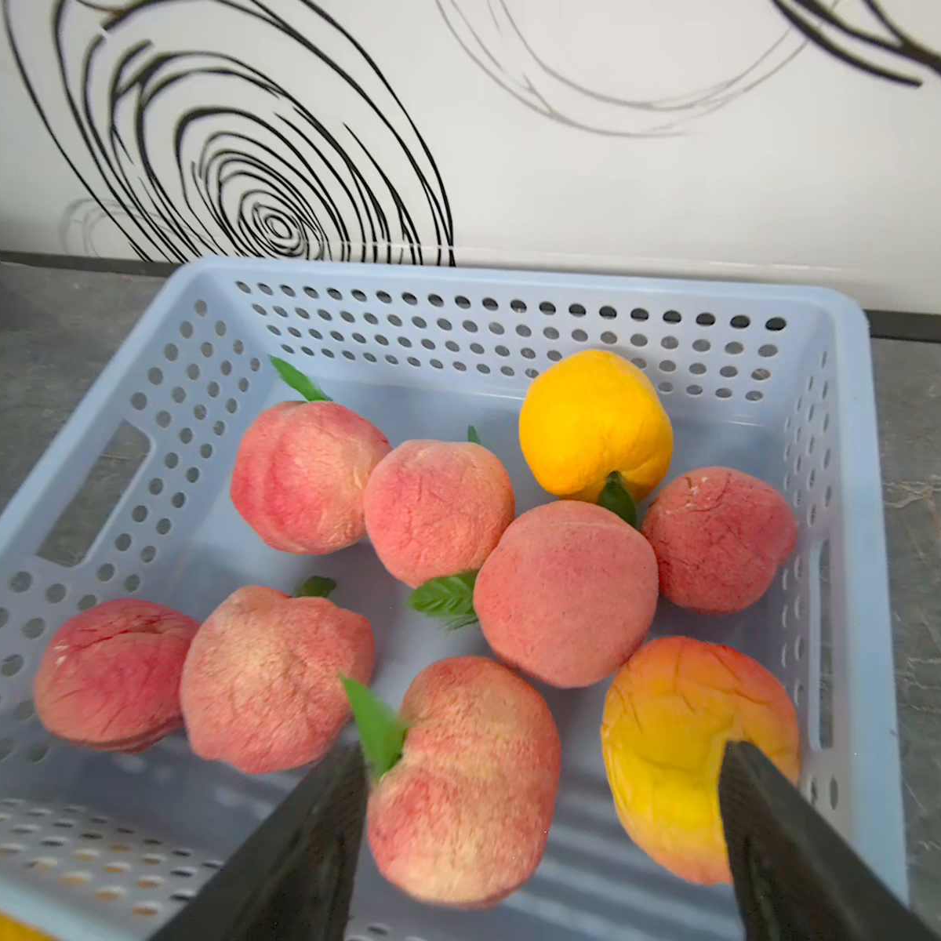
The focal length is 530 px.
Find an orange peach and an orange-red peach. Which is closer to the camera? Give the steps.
Orange peach: pixel (567, 583), depth ≈ 18.7 cm
Orange-red peach: pixel (310, 448), depth ≈ 23.5 cm
Comparison: 18.7 < 23.5
Closer: orange peach
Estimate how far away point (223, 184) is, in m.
0.395
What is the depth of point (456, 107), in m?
0.310
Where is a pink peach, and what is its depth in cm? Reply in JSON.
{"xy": [274, 652], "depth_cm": 20.1}
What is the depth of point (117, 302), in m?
0.421
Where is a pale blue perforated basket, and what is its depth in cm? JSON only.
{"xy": [75, 837], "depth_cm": 19.7}
